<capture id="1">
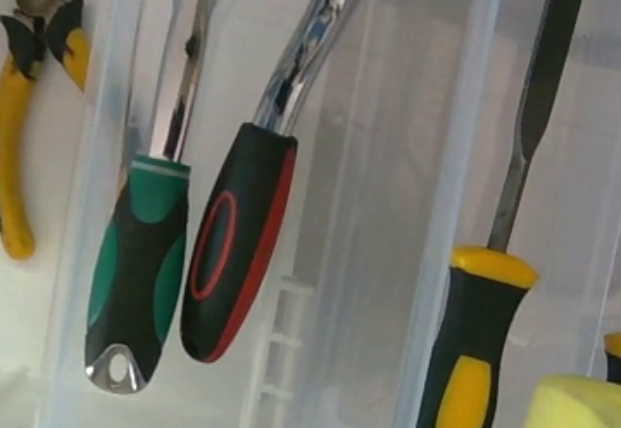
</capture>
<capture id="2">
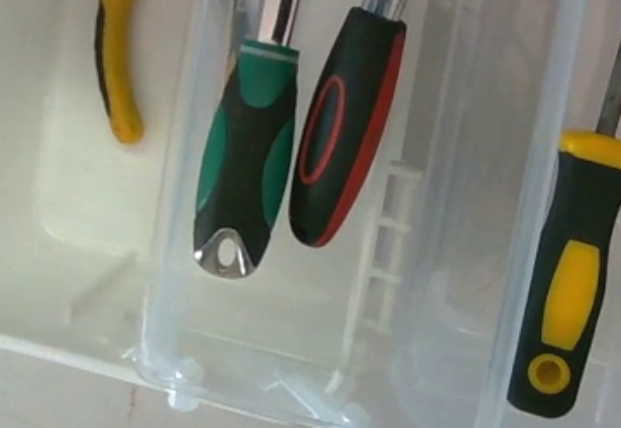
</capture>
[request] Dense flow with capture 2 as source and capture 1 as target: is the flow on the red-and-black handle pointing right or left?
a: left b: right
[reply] a
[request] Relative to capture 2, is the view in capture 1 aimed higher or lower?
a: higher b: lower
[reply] a
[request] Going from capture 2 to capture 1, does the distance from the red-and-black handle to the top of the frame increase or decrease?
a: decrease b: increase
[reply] b
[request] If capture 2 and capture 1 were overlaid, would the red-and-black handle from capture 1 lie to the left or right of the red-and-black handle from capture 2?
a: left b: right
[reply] a
